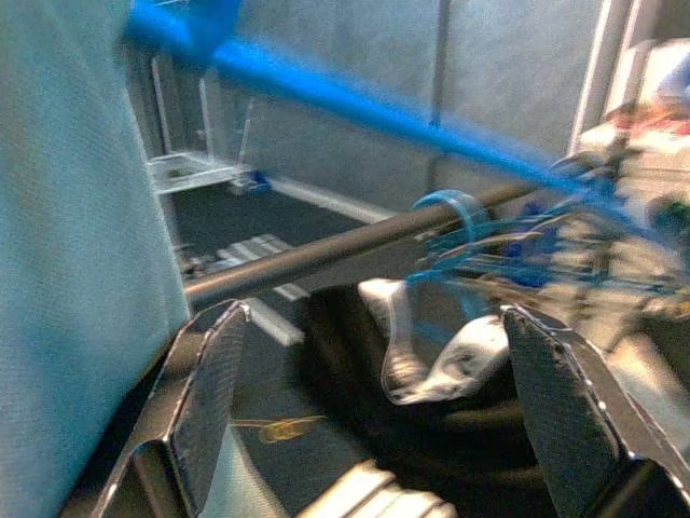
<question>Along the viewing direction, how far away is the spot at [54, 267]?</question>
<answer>3 inches</answer>
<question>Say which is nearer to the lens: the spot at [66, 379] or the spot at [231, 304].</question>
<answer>The spot at [66, 379]</answer>
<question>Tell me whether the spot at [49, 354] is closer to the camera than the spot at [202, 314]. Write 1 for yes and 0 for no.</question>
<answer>1</answer>
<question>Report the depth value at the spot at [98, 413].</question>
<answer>3 inches</answer>
